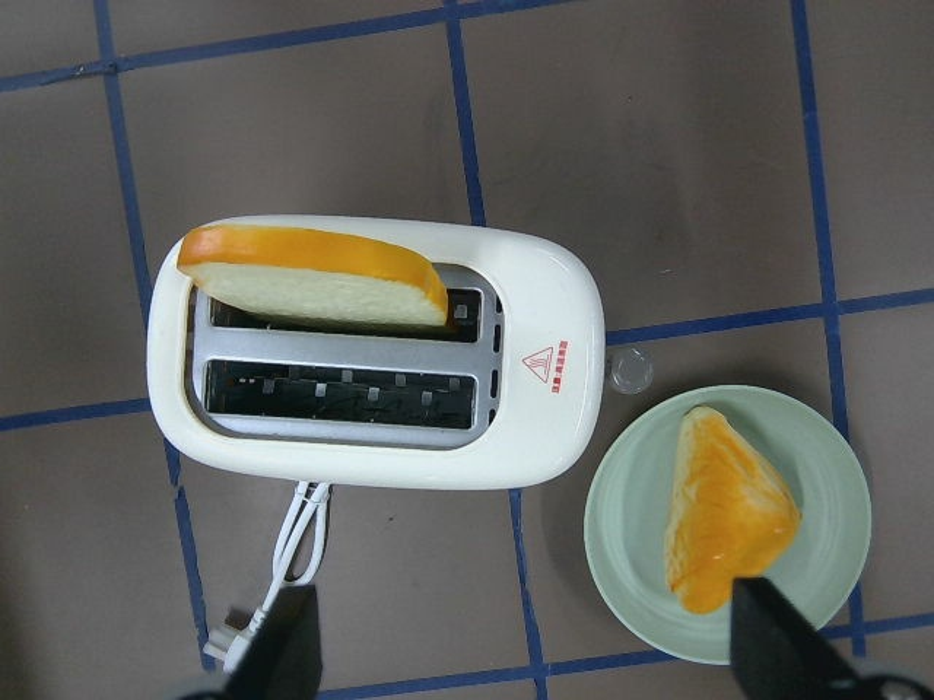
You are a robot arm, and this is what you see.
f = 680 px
The approach depth from the fingertips to the toaster near (482, 401) is about 17 cm.
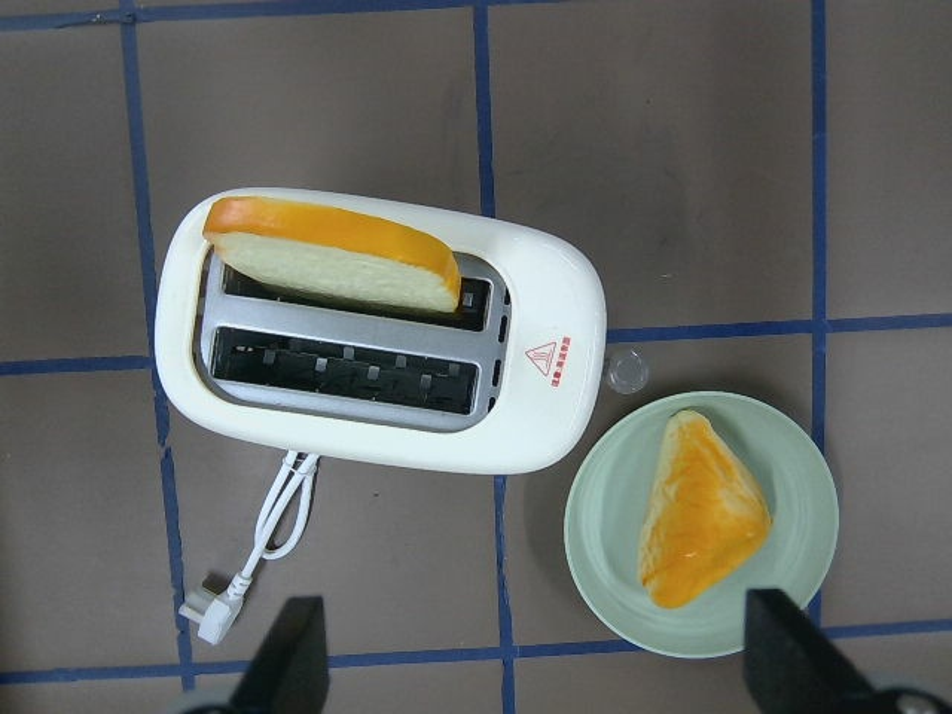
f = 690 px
The approach depth from the fingertips to the toaster near (484, 387) is about 19 cm.
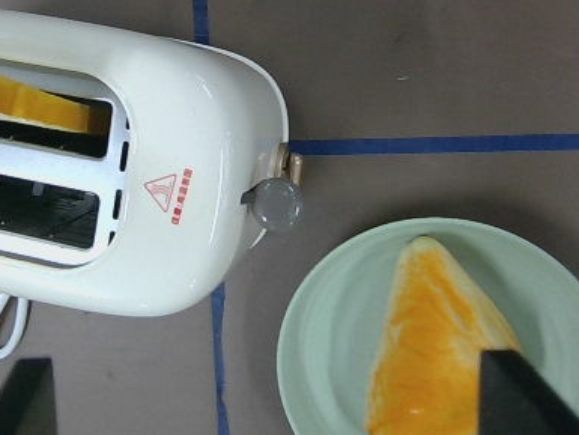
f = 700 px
The approach depth from the fingertips to the toaster near (128, 220) is about 15 cm.
